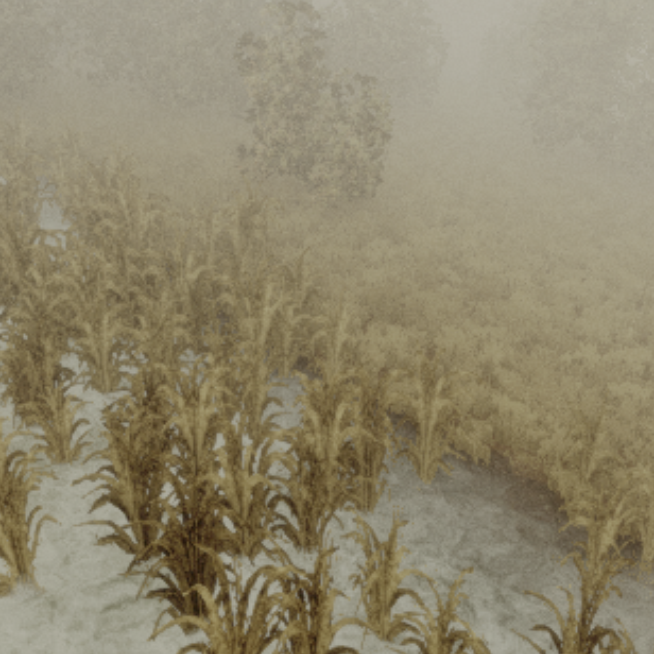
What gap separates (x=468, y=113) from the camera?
2761cm

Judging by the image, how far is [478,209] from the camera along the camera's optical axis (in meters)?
15.7

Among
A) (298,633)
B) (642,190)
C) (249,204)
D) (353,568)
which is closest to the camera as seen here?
(298,633)

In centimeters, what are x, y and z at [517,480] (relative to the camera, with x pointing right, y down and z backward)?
(227, 175, -814)

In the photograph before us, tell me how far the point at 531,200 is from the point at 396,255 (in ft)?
19.6

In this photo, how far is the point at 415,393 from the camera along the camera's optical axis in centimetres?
921

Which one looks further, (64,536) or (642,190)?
(642,190)

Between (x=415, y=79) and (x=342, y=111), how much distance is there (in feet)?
45.4

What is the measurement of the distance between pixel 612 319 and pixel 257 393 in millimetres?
5935

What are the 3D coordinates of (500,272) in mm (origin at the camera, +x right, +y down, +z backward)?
(3395, -1090, -12863)

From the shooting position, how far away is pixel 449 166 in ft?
64.3

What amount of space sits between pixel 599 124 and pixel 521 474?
15874mm

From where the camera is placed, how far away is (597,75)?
62.0 feet

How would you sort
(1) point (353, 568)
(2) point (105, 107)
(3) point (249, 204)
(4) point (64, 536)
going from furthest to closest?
(2) point (105, 107) > (3) point (249, 204) > (4) point (64, 536) > (1) point (353, 568)

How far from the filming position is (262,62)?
15.7 meters

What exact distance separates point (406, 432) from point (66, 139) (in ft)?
36.6

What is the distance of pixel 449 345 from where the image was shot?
9820mm

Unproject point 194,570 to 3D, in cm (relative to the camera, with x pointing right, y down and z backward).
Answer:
(-102, 192, -625)

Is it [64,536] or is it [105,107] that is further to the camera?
[105,107]

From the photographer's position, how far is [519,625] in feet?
21.9

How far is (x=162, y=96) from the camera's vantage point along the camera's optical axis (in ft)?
79.7

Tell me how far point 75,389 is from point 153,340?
5.64ft
